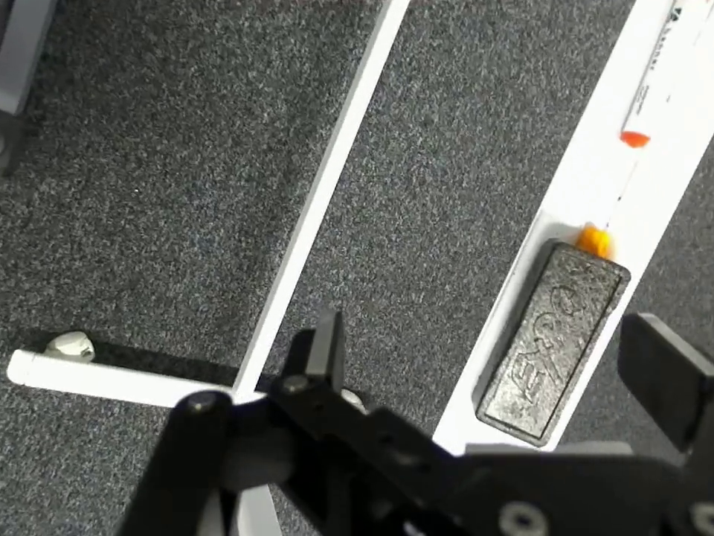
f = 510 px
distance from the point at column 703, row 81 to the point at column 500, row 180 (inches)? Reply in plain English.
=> A straight line from the point at column 703, row 81 to the point at column 500, row 180 would be 36.1 in long.
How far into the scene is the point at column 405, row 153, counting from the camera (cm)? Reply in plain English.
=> The range from the camera to the point at column 405, row 153 is 112.1 cm.
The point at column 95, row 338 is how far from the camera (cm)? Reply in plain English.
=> The point at column 95, row 338 appears at a camera distance of 100.7 cm.
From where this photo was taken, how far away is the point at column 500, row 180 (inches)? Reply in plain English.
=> The distance from the camera to the point at column 500, row 180 is 48.4 in.
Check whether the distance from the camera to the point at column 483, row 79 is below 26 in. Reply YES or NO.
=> NO
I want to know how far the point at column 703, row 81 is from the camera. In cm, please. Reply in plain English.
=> From the viewpoint of this photo, the point at column 703, row 81 is 32.6 cm away.
